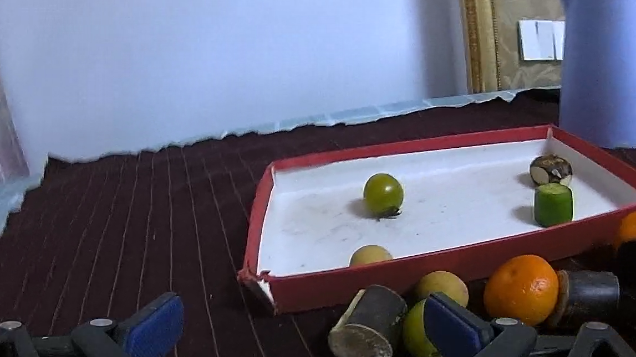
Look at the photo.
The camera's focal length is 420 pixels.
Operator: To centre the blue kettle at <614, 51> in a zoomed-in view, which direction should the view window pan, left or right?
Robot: Right
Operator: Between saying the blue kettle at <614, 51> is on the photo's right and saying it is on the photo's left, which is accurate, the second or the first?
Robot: The first
